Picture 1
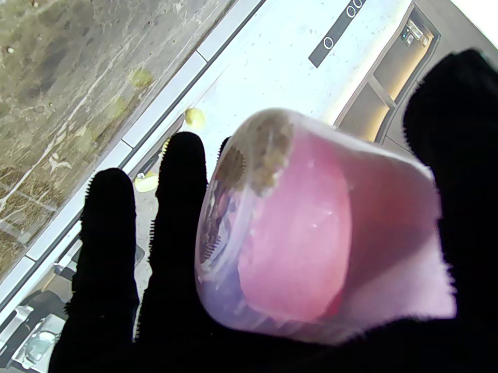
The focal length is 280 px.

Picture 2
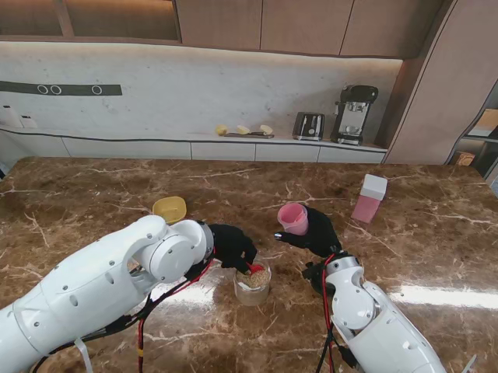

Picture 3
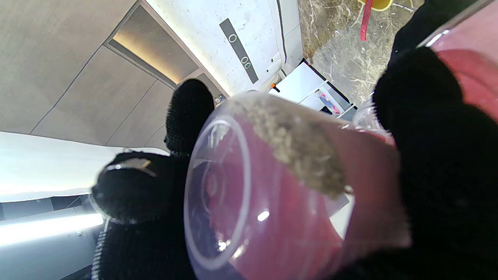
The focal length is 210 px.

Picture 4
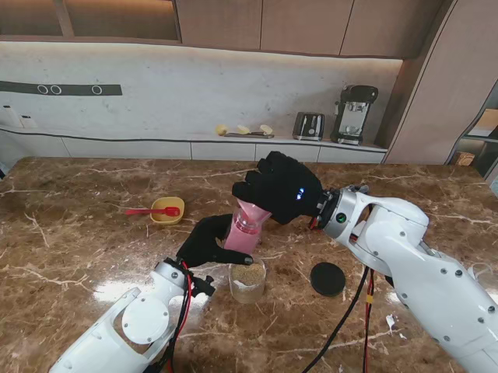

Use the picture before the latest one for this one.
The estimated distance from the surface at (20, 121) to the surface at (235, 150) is 92 cm.
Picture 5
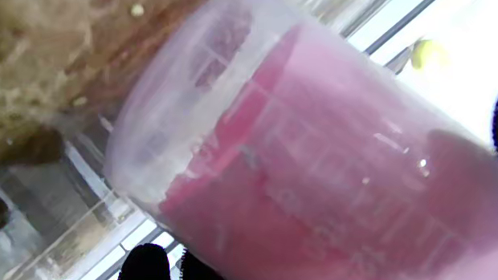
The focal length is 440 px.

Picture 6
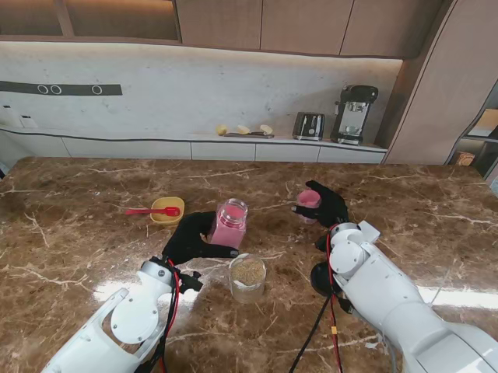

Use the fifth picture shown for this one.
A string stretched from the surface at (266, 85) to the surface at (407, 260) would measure 4 cm.
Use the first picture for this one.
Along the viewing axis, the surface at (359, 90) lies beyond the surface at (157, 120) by 21 cm.
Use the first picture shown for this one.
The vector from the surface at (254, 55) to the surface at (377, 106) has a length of 37 cm.
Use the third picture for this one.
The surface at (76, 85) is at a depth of 68 cm.
